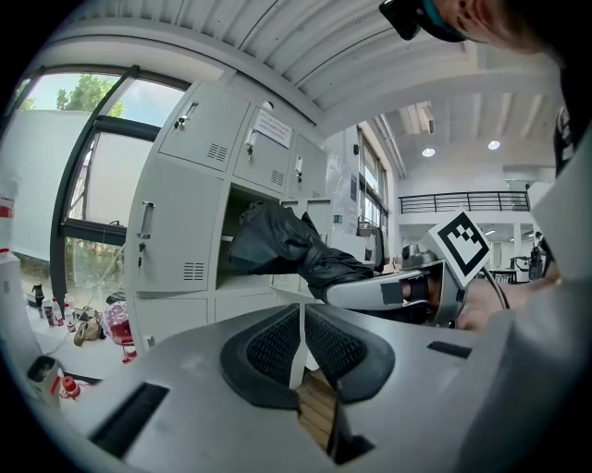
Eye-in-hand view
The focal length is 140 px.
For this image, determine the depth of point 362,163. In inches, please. 124.7in.
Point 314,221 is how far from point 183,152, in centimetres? 56.6cm.
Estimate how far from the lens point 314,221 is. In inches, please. 22.9in.
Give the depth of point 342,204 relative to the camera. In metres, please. 1.116m.
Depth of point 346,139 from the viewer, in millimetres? 2090mm.
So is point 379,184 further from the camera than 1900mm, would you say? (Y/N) Y.
